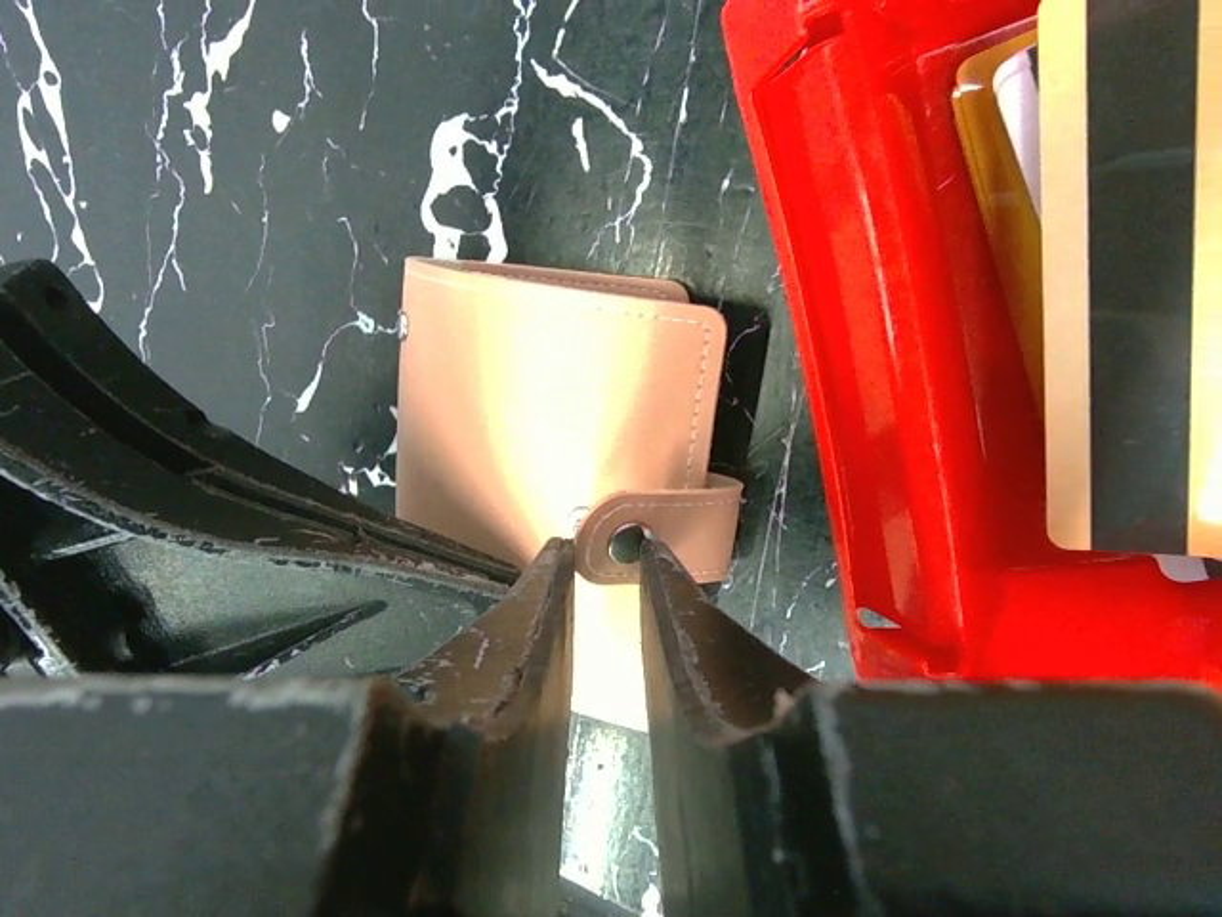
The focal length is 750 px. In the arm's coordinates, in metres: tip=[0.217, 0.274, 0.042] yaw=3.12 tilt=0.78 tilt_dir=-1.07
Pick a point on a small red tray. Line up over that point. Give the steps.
Small red tray: at (927, 419)
Spot straight below the gripper: (609, 564)
Gap right in the picture: about 0.057 m
Gap up in the picture: about 0.034 m
Picture right, in the arm's axes = (cos(yaw), sin(yaw)) = (cos(3.12), sin(3.12)) = (-1.000, 0.022)
Picture up, in the arm's axes = (-sin(yaw), cos(yaw)) = (-0.022, -1.000)
Move = gap right * picture right + gap up * picture up = 0.057 * (-1.000, 0.022) + 0.034 * (-0.022, -1.000) = (-0.058, -0.033) m
Target = tip + move = (0.217, 0.274) + (-0.058, -0.033) = (0.159, 0.241) m
Length of the move = sqrt((-0.058)^2 + (-0.033)^2) = 0.067 m
Lined up already (within 0.02 m)? 0.067 >= 0.02, so no
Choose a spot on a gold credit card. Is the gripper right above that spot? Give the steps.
Gold credit card: at (1131, 138)
Spot straight below the gripper: (609, 564)
Gap right in the picture: about 0.080 m
Gap up in the picture: about 0.074 m
Picture right, in the arm's axes = (cos(yaw), sin(yaw)) = (cos(3.12), sin(3.12)) = (-1.000, 0.022)
Picture up, in the arm's axes = (-sin(yaw), cos(yaw)) = (-0.022, -1.000)
Move = gap right * picture right + gap up * picture up = 0.080 * (-1.000, 0.022) + 0.074 * (-0.022, -1.000) = (-0.082, -0.072) m
Target = tip + move = (0.217, 0.274) + (-0.082, -0.072) = (0.135, 0.202) m
Length of the move = sqrt((-0.082)^2 + (-0.072)^2) = 0.109 m
Lined up (within 0.02 m)? 0.109 >= 0.02, so no
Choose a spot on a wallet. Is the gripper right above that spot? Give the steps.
Wallet: at (558, 390)
Spot straight below the gripper: (609, 564)
Gap right in the picture: about -0.018 m
Gap up in the picture: about 0.033 m
Picture right, in the arm's axes = (cos(yaw), sin(yaw)) = (cos(3.12), sin(3.12)) = (-1.000, 0.022)
Picture up, in the arm's axes = (-sin(yaw), cos(yaw)) = (-0.022, -1.000)
Move = gap right * picture right + gap up * picture up = -0.018 * (-1.000, 0.022) + 0.033 * (-0.022, -1.000) = (0.017, -0.033) m
Target = tip + move = (0.217, 0.274) + (0.017, -0.033) = (0.234, 0.241) m
Length of the move = sqrt(0.017^2 + (-0.033)^2) = 0.037 m
Lined up (within 0.02 m)? 0.037 >= 0.02, so no
